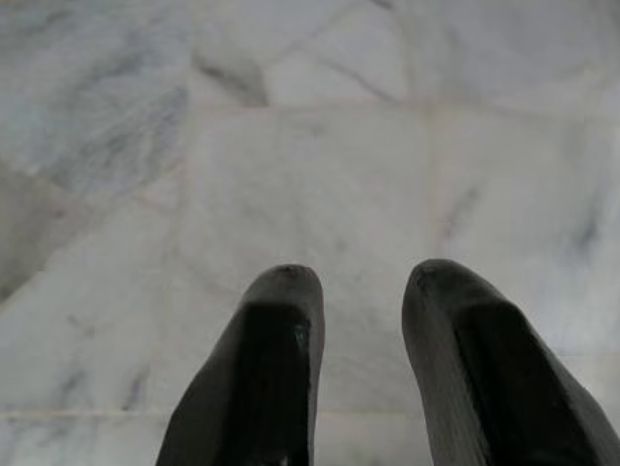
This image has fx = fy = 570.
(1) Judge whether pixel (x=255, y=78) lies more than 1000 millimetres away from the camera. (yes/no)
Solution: No.
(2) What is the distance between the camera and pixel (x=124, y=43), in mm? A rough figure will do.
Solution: Approximately 822 millimetres.
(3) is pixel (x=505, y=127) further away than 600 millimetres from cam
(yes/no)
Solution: Yes.
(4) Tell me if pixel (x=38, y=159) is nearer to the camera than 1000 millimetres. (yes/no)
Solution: Yes.
